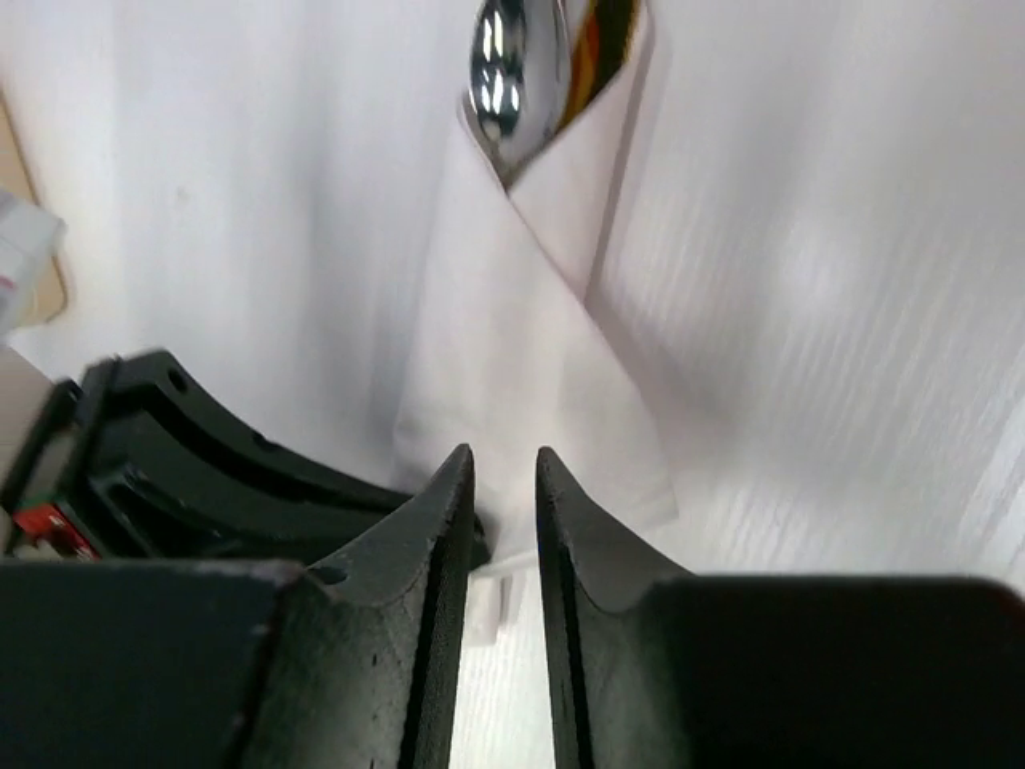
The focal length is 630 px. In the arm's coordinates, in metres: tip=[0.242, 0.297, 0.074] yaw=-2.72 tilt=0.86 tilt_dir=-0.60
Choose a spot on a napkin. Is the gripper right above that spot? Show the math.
Napkin: at (514, 372)
Spot straight below the gripper: (592, 419)
Offset right in the image ≈ -0.025 m
Offset up in the image ≈ 0.012 m
Image right, in the arm's axes = (cos(yaw), sin(yaw)) = (cos(-2.72), sin(-2.72)) = (-0.912, -0.409)
Image up, in the arm's axes = (-sin(yaw), cos(yaw)) = (0.409, -0.912)
Move = offset right · image right + offset up · image up = -0.025 · (-0.912, -0.409) + 0.012 · (0.409, -0.912) = (0.028, -0.001) m
Target = tip + move = (0.242, 0.297) + (0.028, -0.001) = (0.270, 0.296) m
Length of the move = √(0.028² + (-0.001)²) = 0.028 m
Lined up (within 0.02 m)? 0.028 ≥ 0.02, so no
